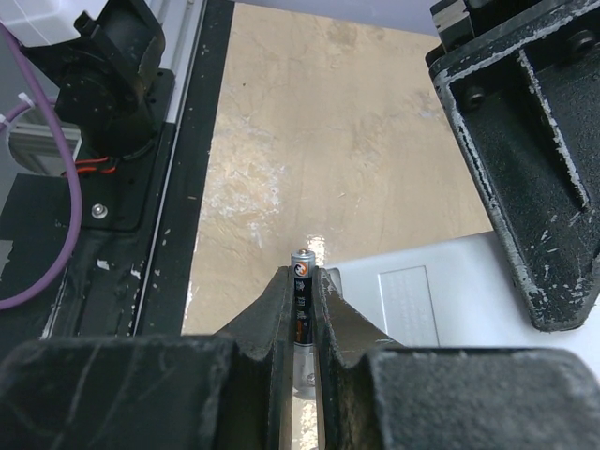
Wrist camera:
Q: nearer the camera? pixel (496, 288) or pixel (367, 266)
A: Pixel (496, 288)
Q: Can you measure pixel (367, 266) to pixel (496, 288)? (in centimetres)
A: 4.5cm
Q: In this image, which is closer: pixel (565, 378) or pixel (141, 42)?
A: Pixel (565, 378)
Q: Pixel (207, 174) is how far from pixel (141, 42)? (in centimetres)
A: 13.7cm
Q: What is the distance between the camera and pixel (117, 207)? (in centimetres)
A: 33.7cm
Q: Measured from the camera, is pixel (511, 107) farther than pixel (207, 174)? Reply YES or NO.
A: NO
